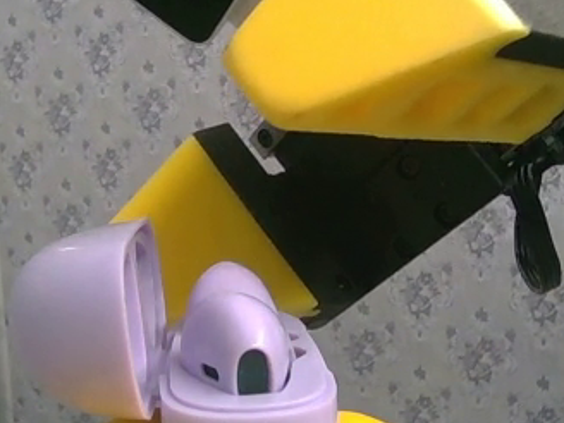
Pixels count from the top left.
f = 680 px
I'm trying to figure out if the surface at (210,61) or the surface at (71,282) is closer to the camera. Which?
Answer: surface at (71,282)
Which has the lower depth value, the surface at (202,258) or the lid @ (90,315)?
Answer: lid @ (90,315)
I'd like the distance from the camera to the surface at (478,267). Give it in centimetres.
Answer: 68.6
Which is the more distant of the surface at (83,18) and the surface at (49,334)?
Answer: surface at (83,18)
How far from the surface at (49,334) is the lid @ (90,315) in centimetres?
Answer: 0.6
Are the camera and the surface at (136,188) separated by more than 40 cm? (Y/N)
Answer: Y
